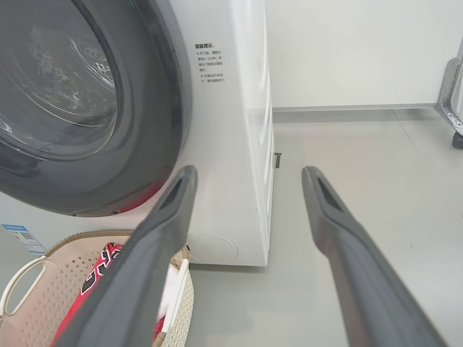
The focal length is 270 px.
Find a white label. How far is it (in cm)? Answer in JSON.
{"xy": [208, 55], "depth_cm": 30.7}
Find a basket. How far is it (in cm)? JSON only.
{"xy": [23, 327], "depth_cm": 42.3}
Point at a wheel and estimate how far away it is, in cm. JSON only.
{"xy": [461, 140], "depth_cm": 79.5}
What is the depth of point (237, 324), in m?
0.495
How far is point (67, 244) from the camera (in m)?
0.517
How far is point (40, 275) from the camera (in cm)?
47.5
